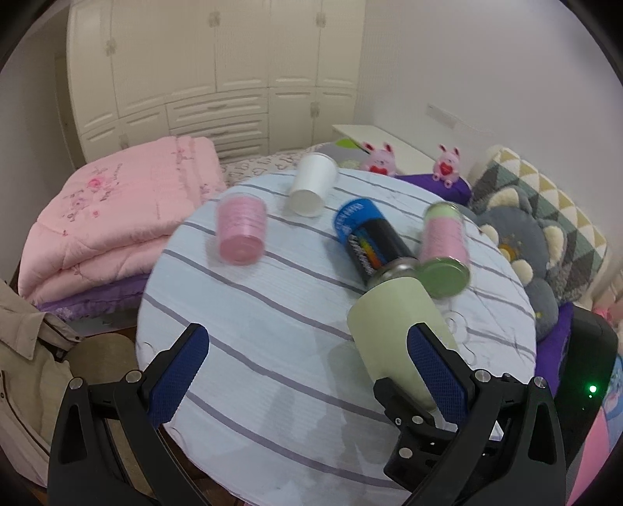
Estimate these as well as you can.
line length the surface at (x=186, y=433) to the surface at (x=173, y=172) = 95 cm
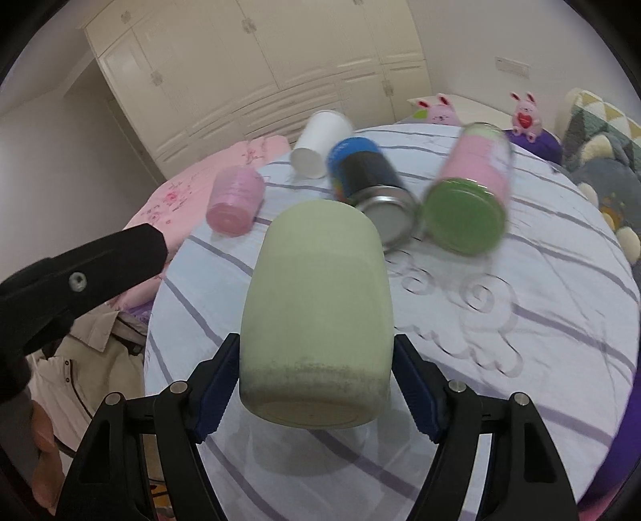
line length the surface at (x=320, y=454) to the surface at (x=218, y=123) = 202 cm
